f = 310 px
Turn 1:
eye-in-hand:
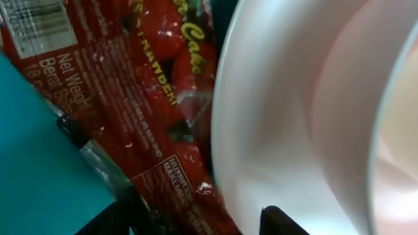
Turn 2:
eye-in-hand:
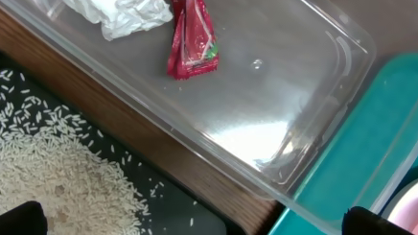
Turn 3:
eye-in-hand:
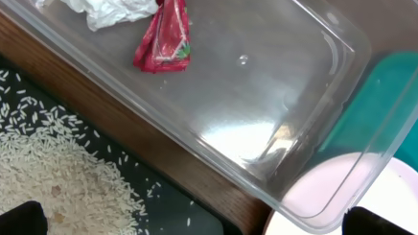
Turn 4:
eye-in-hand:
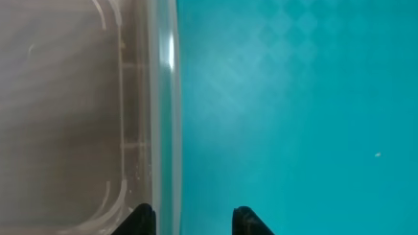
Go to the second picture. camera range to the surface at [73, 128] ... 26 centimetres
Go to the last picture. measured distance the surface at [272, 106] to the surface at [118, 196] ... 11 centimetres
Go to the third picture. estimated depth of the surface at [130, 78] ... 27 centimetres
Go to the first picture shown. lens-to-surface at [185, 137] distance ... 9 centimetres
